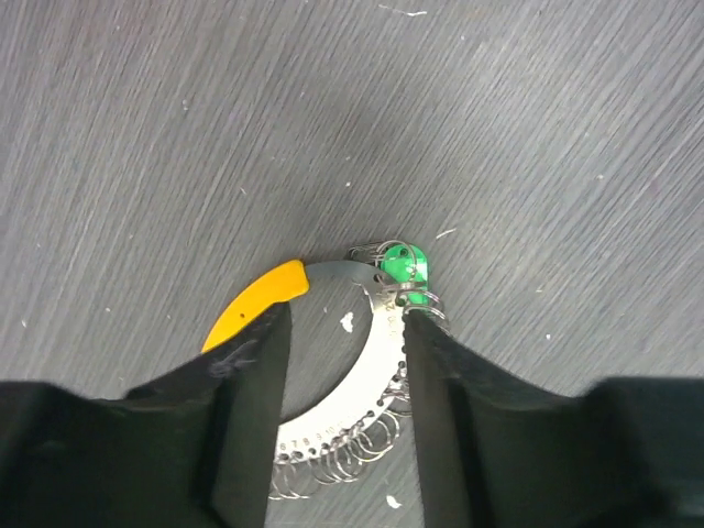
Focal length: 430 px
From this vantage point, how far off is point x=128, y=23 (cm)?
roughly 19.5 cm
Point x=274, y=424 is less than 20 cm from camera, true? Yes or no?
yes
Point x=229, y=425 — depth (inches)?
roughly 3.0 in
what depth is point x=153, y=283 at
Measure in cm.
roughly 22.3 cm
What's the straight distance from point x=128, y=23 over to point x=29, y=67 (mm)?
roughly 56 mm
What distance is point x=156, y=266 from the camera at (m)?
roughly 0.220 m
